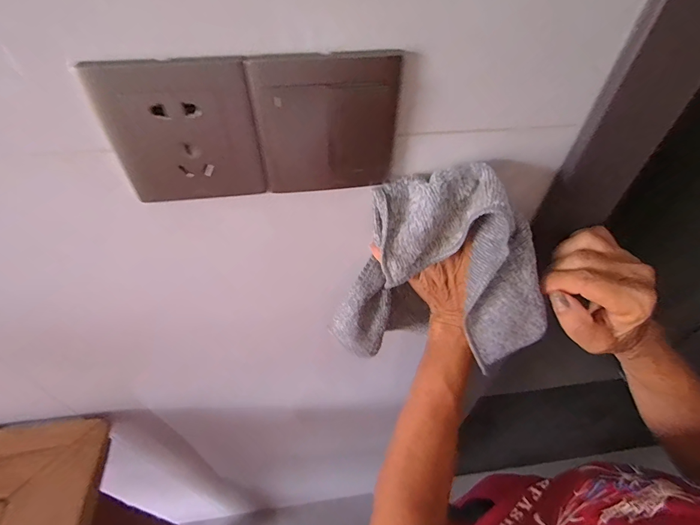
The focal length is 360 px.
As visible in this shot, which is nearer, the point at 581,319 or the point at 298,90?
the point at 298,90

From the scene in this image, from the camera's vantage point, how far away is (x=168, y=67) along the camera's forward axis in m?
0.19

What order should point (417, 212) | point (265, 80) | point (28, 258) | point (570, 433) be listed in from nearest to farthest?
point (265, 80) → point (417, 212) → point (28, 258) → point (570, 433)

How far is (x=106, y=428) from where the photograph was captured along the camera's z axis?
0.46 metres

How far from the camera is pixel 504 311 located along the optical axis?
28.7 cm

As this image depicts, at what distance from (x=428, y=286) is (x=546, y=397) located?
109.6 centimetres

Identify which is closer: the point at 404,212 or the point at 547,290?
the point at 404,212

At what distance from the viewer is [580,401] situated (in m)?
1.11

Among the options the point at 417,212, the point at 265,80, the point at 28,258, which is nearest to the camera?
the point at 265,80

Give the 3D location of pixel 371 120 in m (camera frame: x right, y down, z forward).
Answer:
(0.013, -0.088, 0.226)

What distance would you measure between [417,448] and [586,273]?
0.20m

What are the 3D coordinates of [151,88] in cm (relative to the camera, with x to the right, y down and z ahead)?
(-10.6, -9.3, 19.4)

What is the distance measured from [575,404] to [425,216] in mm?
1168

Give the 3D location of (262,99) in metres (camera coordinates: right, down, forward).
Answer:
(-0.050, -0.092, 0.207)

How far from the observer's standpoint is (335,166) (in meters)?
0.24

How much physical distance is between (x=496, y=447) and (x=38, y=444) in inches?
48.23

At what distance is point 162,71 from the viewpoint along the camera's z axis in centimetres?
18.9

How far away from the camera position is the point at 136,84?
19.1cm

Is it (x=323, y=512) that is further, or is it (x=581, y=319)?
(x=323, y=512)

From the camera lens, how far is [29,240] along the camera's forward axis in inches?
27.94

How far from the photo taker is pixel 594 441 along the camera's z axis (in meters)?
1.08

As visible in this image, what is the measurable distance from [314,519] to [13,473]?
944 mm

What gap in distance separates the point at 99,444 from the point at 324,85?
0.49 meters
